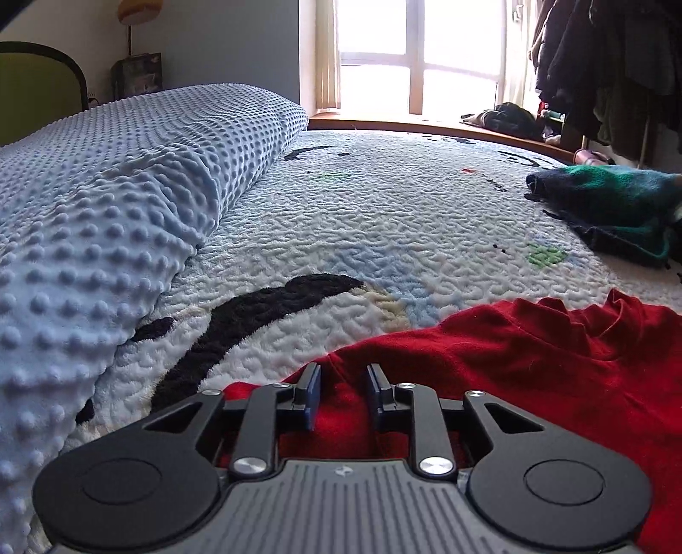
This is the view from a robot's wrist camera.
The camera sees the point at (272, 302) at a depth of 20.1 cm.
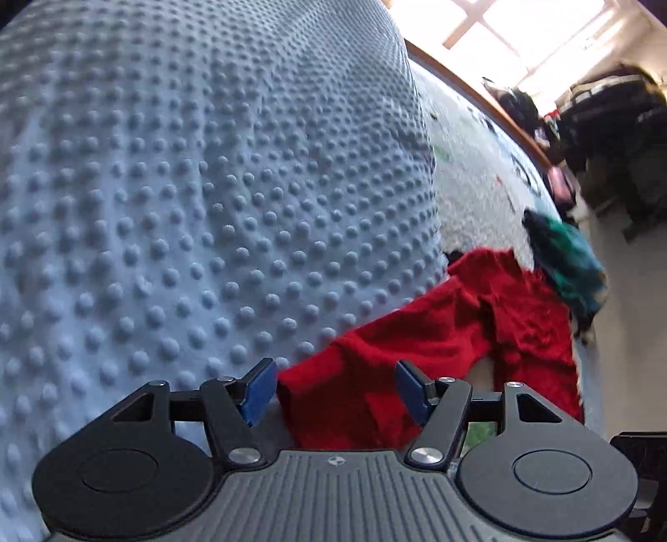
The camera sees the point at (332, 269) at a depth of 24.5 cm.
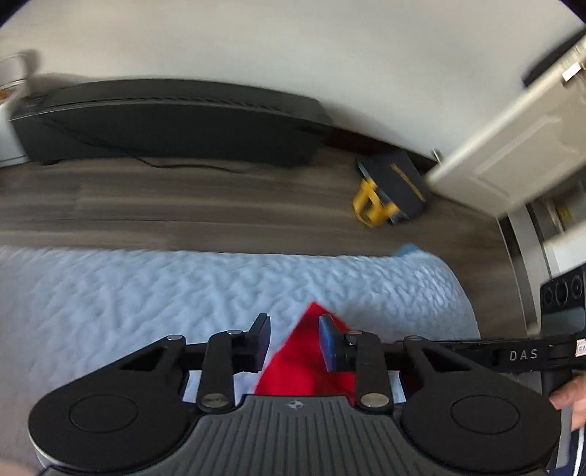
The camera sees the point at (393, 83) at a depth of 74.9 cm.
